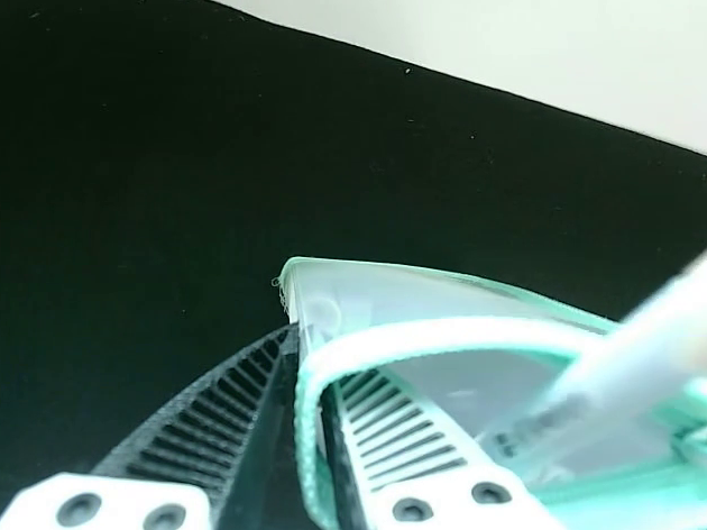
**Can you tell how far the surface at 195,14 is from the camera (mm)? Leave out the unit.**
319

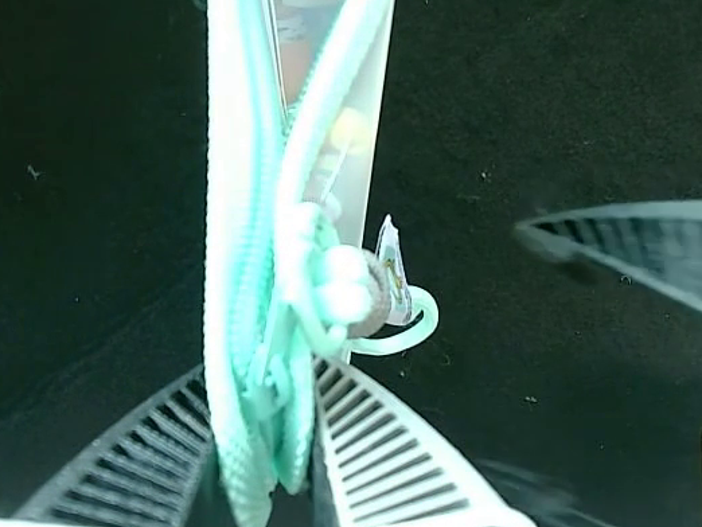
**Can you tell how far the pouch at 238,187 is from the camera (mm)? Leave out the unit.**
102

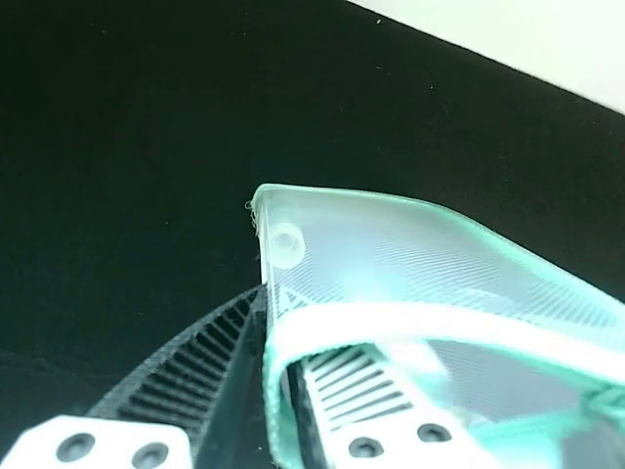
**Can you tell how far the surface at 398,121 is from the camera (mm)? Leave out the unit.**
305

